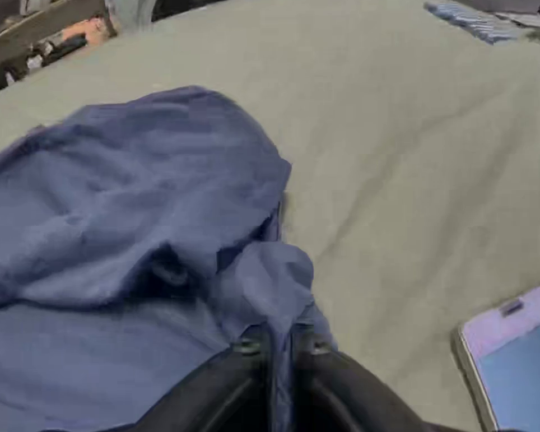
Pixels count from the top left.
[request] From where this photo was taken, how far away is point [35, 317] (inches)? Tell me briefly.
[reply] The depth of point [35, 317] is 6.2 inches.
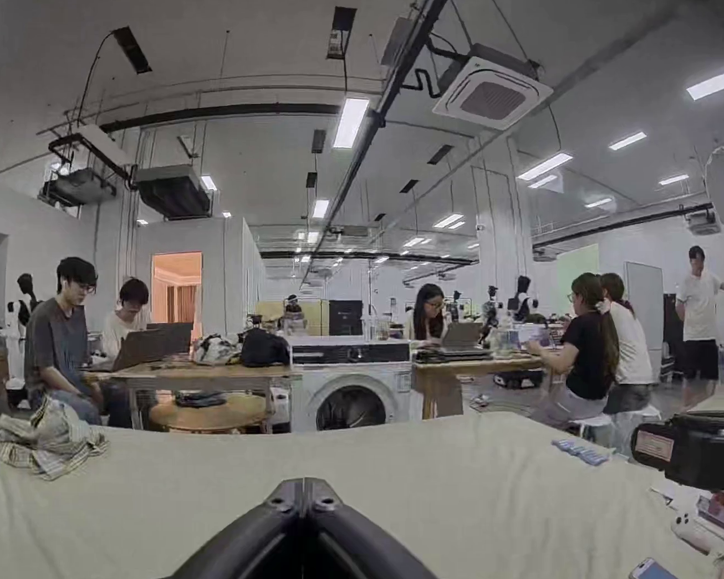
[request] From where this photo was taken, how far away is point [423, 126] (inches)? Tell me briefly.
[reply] The depth of point [423, 126] is 256.8 inches.
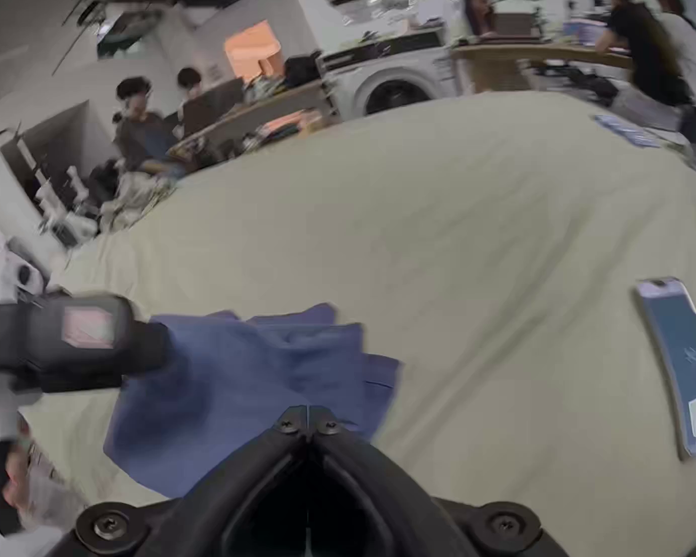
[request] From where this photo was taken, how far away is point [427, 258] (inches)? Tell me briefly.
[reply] The depth of point [427, 258] is 10.6 inches.
